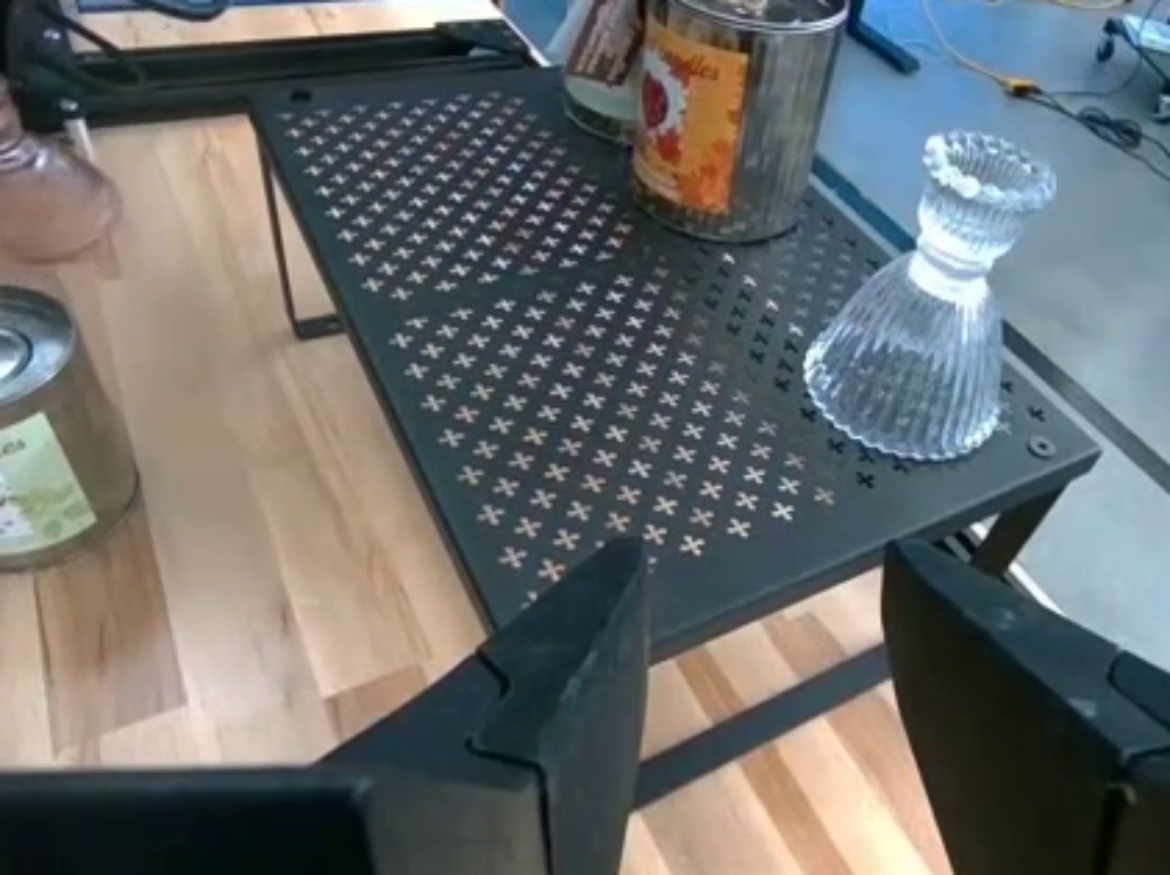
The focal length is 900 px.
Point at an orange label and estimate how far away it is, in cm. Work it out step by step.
Position in the image: (693, 73)
Endpoints: (682, 204), (697, 44)
Size in pixels = sqrt((697 - 682)^2 + (204 - 44)^2) = 161 px
Physical size: about 6.1 cm
Distance = focal length * physical size / size in pixels = 900 * 6.1 / 161 = 34.1 cm
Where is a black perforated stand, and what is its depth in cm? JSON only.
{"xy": [582, 343], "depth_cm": 30.9}
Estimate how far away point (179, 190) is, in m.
0.558
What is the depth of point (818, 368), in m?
0.307
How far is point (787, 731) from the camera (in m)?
0.366
